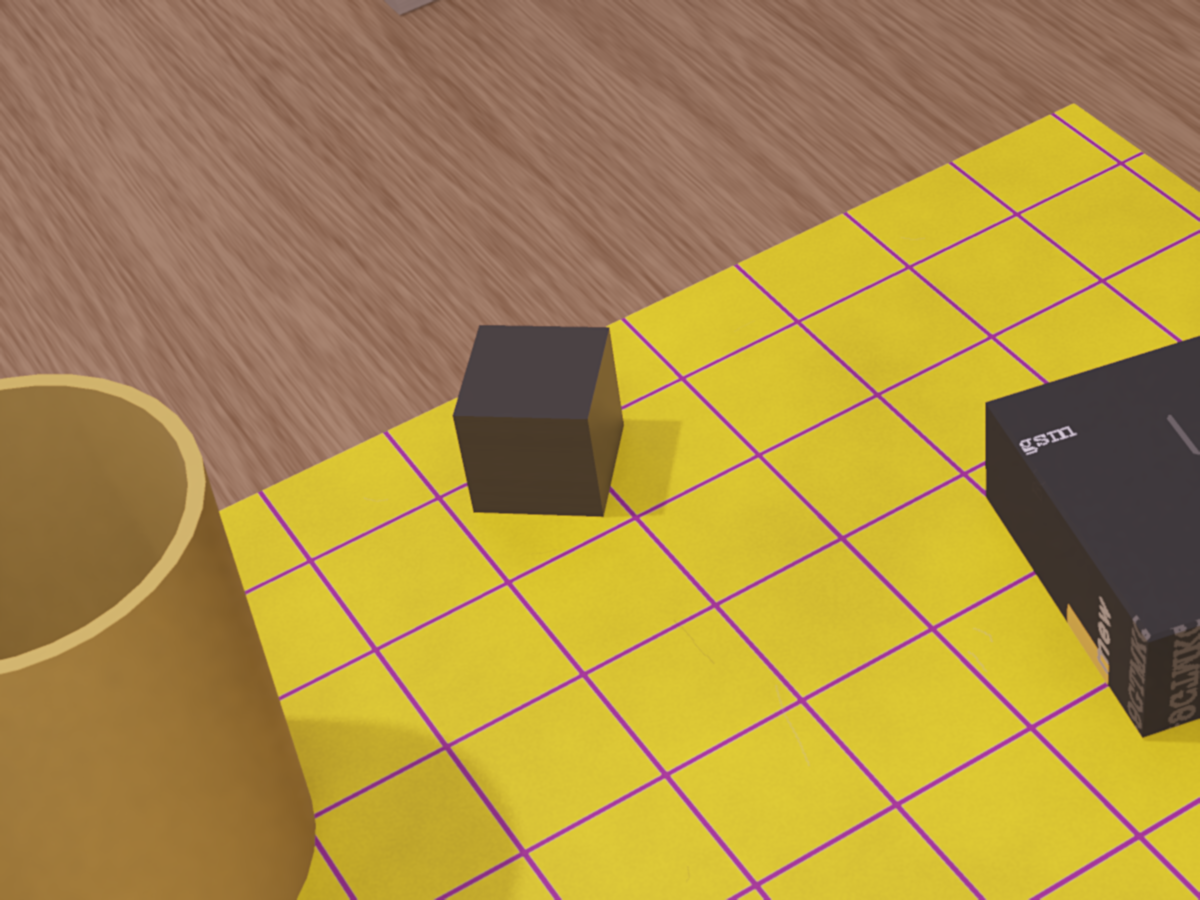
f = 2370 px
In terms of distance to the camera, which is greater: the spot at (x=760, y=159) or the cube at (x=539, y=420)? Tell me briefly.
The farther one is the spot at (x=760, y=159).
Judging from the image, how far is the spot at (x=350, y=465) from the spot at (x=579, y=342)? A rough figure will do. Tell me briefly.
Somewhere around 6 cm.
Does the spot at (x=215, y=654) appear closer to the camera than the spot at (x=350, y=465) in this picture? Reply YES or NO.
YES.
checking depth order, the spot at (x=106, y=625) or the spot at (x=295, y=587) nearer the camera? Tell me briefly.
Going with the spot at (x=106, y=625).
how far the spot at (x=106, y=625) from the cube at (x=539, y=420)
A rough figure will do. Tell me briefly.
The distance is about 15 cm.
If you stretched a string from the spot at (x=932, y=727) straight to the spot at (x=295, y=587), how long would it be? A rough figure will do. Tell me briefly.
roughly 14 cm
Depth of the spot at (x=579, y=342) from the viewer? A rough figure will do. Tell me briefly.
About 53 cm.
